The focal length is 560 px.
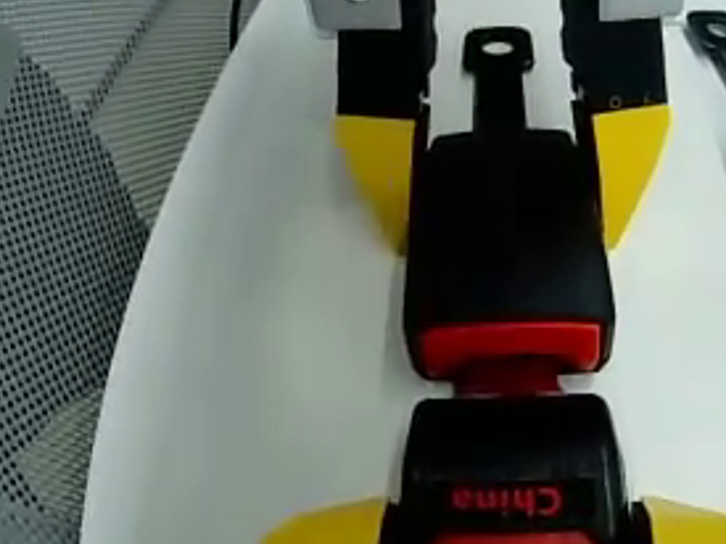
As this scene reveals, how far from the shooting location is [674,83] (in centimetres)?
19.2

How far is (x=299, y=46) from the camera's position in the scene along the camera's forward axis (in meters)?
0.251

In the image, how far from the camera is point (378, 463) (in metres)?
0.142

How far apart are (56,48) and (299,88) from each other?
0.389 ft

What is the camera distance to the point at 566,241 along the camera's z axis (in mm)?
130

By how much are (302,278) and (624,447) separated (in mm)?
108

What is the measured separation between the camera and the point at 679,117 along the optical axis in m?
0.182

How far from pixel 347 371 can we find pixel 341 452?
2.4 cm

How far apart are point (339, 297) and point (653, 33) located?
0.117 metres

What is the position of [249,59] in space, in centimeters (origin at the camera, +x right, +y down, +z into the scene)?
(-5.8, -10.1, 25.5)

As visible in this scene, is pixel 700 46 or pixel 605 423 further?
pixel 700 46

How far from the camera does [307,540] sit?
0.301 ft

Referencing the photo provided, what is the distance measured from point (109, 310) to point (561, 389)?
0.170m

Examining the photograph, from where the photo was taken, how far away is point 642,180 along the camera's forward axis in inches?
5.51

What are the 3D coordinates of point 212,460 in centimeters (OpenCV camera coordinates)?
(-4.5, 5.3, 15.3)

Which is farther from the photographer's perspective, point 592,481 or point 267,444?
point 267,444

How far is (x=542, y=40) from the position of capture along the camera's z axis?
216 mm

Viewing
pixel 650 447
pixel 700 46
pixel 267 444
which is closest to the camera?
pixel 650 447

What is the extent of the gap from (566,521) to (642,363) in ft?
0.190

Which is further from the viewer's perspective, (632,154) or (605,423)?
(632,154)

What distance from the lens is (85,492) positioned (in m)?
0.170

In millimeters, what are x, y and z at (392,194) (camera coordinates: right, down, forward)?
(8, -21, 152)

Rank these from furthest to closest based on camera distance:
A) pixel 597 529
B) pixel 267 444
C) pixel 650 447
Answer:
pixel 267 444
pixel 650 447
pixel 597 529
